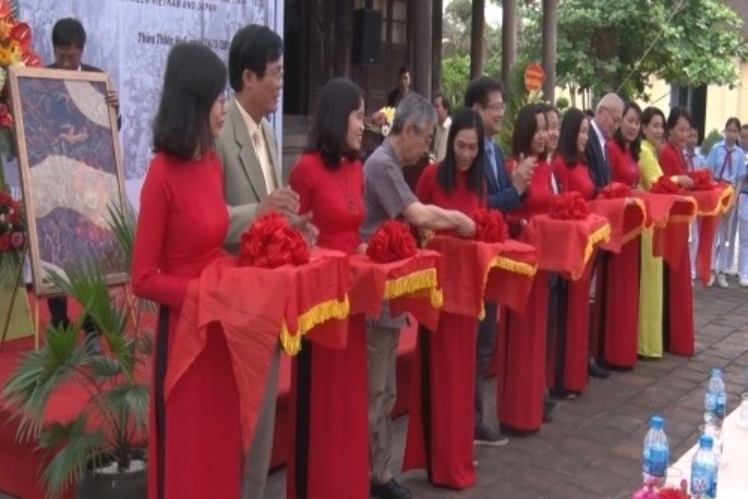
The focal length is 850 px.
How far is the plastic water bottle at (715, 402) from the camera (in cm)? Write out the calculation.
Endpoints: (717, 368), (716, 427)
Real size ~ 20.9 cm
Apparent size = sqrt((717 - 716)**2 + (427 - 368)**2) = 59 px
Distance from the camera = focal length * real size / apparent size = 850 * 20.9 / 59 = 301.1 cm
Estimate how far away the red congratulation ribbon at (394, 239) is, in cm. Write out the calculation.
Endpoints: (366, 247), (417, 247)
Real size ~ 20.0 cm
Apparent size = 417 - 366 = 51 px
Distance from the camera = focal length * real size / apparent size = 850 * 20.0 / 51 = 333.3 cm
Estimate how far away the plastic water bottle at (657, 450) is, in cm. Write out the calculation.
Endpoints: (657, 415), (654, 484)
Real size ~ 19.4 cm
Apparent size = sqrt((657 - 654)**2 + (484 - 415)**2) = 69 px
Distance from the camera = focal length * real size / apparent size = 850 * 19.4 / 69 = 239.0 cm
